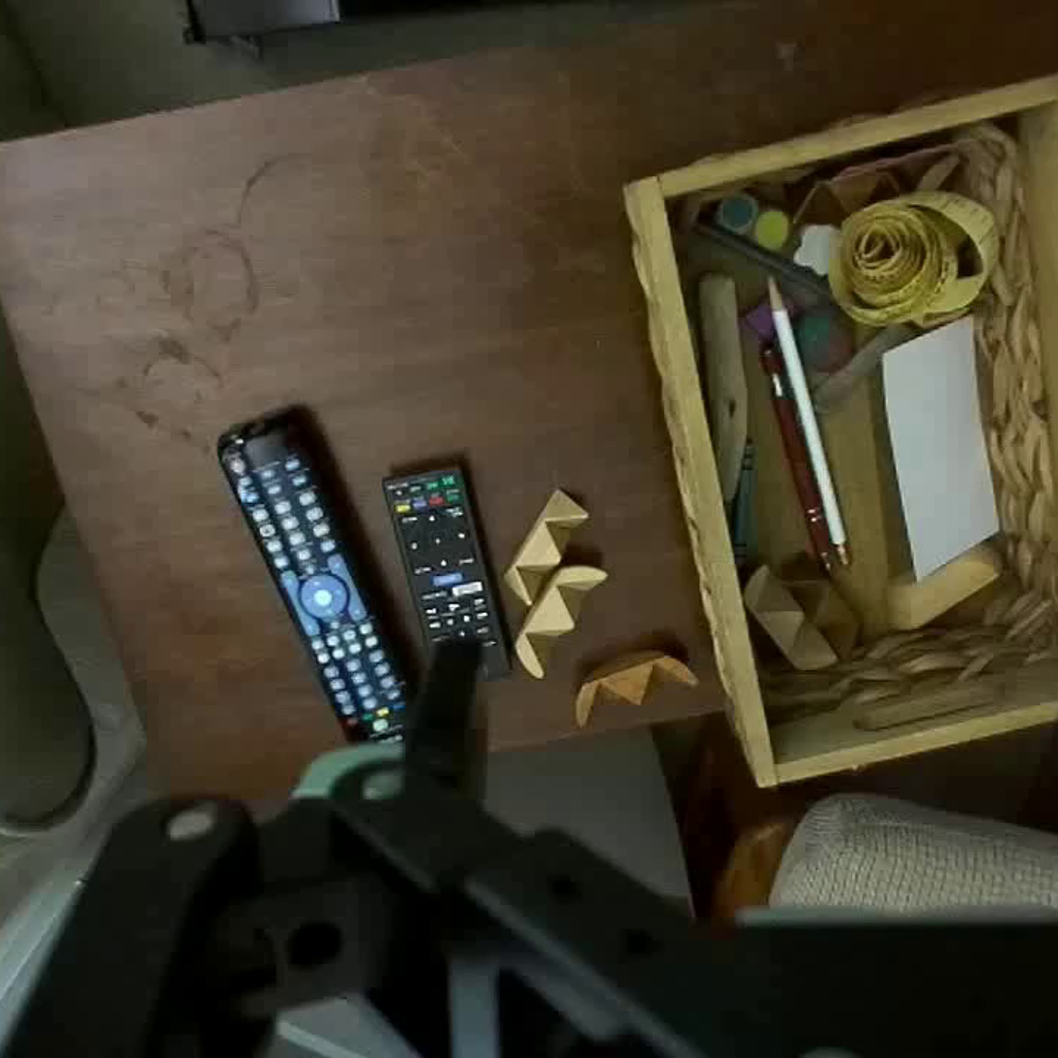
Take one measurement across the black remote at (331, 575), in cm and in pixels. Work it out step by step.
Real size ~ 5.0 cm
Opposite edges: (282, 598), (361, 562)
Size in the image = sqrt((361 - 282)**2 + (598 - 562)**2) = 87 px
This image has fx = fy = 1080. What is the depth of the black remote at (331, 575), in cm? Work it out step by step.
Distance from the camera = focal length * real size / size in the image = 1080 * 5.0 / 87 = 62.1 cm
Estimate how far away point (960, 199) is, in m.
0.521
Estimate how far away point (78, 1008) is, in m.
0.085
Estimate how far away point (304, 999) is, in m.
0.116
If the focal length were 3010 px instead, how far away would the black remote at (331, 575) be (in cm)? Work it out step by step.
Distance from the camera = focal length * real size / size in the image = 3010 * 5.0 / 87 = 173.0 cm
